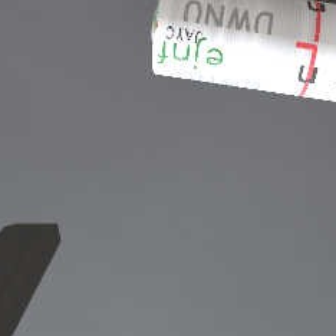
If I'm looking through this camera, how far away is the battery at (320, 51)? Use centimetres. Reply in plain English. It's 10 cm away.
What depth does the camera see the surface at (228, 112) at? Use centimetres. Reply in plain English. 14 cm.
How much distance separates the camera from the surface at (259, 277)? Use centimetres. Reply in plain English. 19 cm from the camera.
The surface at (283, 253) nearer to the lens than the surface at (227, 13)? no
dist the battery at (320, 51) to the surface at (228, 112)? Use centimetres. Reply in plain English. The distance is about 4 cm.
